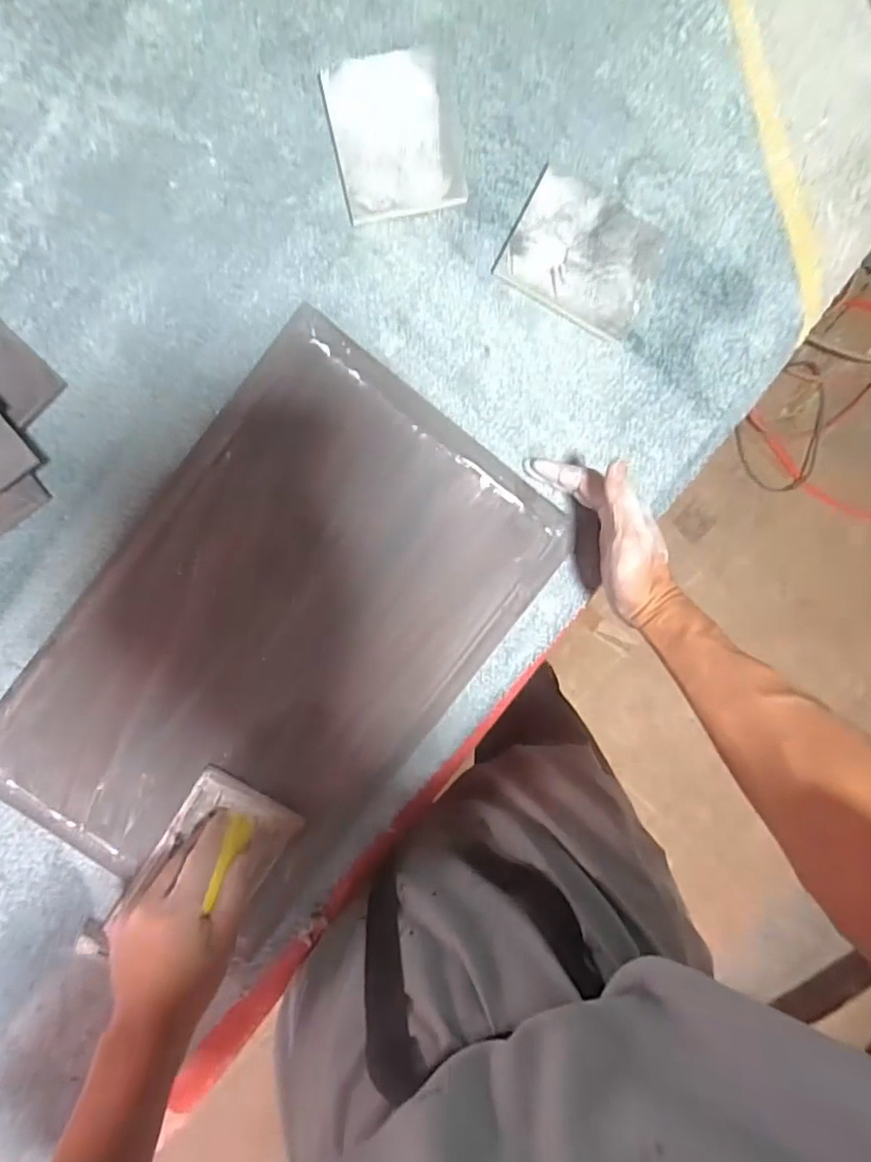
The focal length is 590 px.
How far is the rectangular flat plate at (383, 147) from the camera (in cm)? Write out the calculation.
Edge pixels: (376, 53), (413, 216)
Actual size ≈ 13.7 cm
Size in pixels = √((413 - 376)² + (216 - 53)²) = 167 px
Distance from the camera = focal length × actual size / size in pixels = 590 × 13.7 / 167 = 48.4 cm
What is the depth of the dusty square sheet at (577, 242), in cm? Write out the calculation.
Edge pixels: (516, 220), (649, 289)
Actual size ≈ 12.7 cm
Size in pixels = √((649 - 516)² + (289 - 220)²) = 150 px
Distance from the camera = focal length × actual size / size in pixels = 590 × 12.7 / 150 = 50.0 cm
